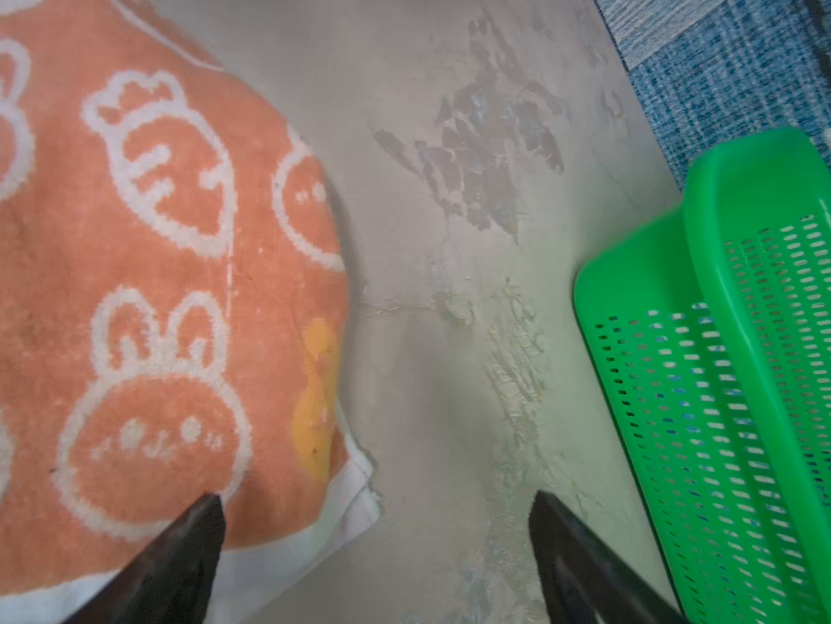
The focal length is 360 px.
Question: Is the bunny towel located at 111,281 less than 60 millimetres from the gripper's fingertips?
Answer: no

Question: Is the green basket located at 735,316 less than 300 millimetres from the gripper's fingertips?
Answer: yes

